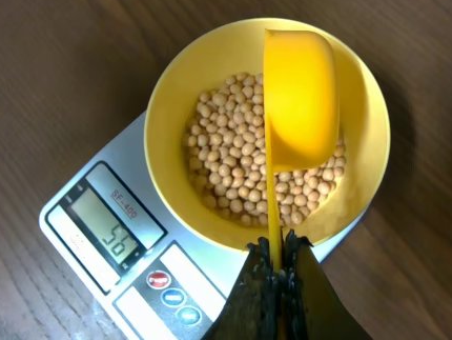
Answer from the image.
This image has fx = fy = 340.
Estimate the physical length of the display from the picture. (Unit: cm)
5 centimetres

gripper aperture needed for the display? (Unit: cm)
2 centimetres

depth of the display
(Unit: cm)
22 centimetres

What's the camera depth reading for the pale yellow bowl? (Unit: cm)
19 centimetres

